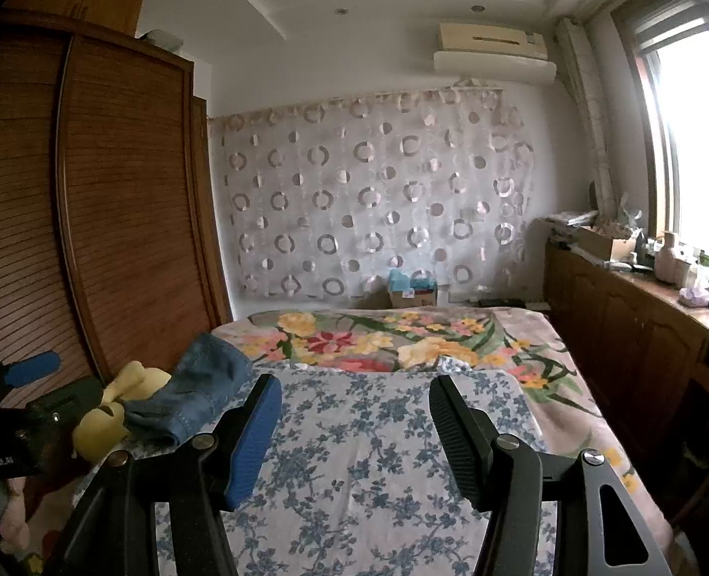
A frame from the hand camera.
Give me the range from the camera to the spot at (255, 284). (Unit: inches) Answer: Estimated at 92.7 inches.
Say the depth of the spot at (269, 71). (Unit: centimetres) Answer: 186.6 centimetres.
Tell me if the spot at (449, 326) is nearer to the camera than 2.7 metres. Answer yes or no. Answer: Yes
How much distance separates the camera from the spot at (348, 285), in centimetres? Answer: 230.5 centimetres, roughly.
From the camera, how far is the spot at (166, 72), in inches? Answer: It's roughly 36.2 inches from the lens.
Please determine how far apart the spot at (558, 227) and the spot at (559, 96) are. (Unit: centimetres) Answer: It's about 107.4 centimetres.
